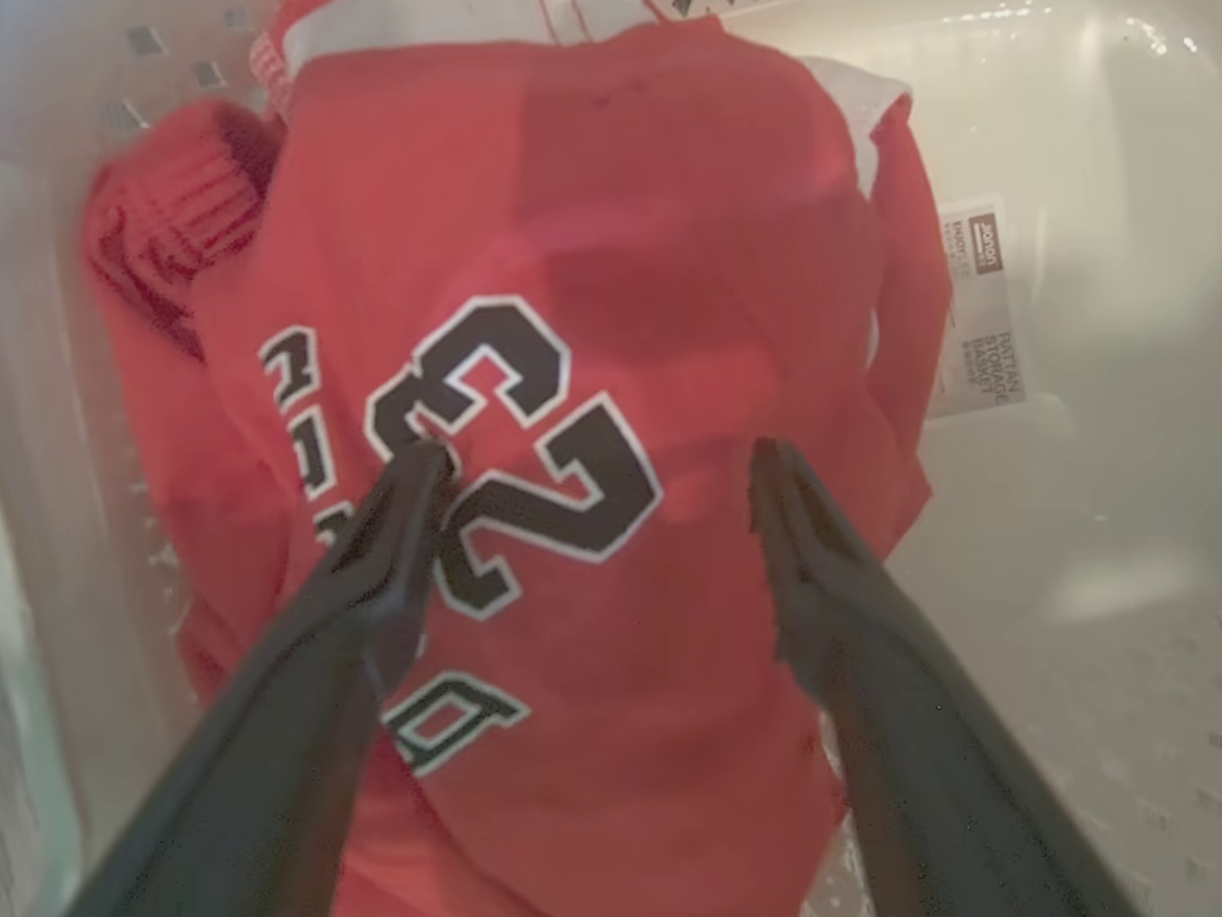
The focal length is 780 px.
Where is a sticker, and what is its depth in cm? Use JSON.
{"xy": [984, 329], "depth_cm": 22.6}
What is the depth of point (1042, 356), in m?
0.23
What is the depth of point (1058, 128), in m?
0.21
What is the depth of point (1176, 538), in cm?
22.0
